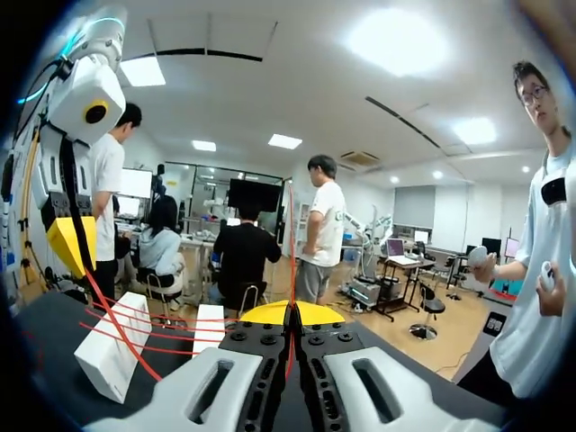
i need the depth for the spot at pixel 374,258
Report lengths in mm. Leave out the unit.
2666
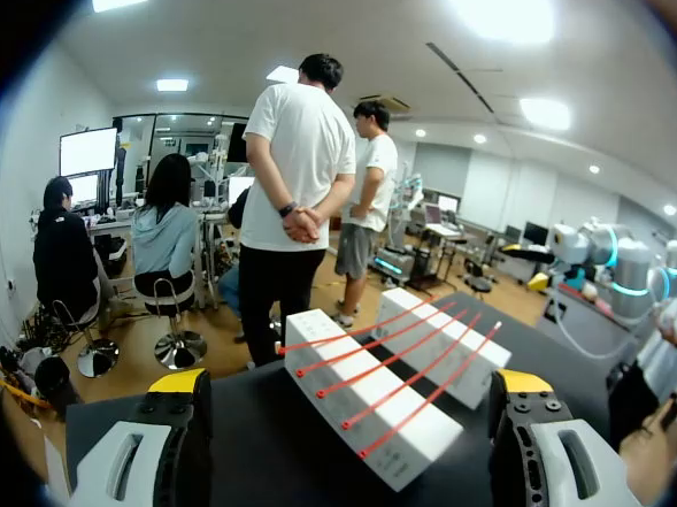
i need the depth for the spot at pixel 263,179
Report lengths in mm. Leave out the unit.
709
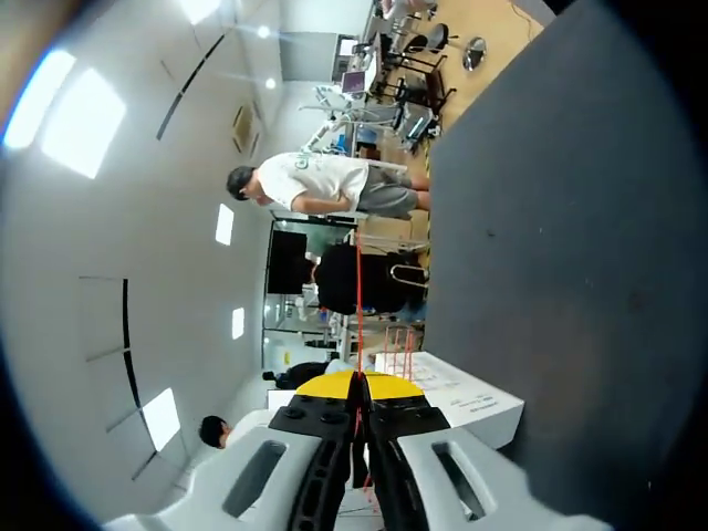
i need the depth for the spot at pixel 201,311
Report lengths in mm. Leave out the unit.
2684
